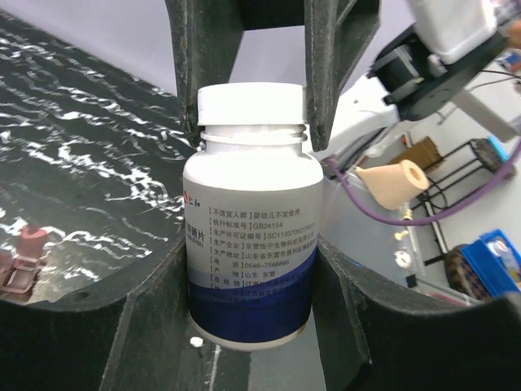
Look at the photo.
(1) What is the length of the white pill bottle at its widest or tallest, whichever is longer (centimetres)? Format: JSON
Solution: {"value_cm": 8.9}
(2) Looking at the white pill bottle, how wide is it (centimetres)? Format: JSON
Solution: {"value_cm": 4.6}
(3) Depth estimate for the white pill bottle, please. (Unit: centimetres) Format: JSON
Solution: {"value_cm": 9.4}
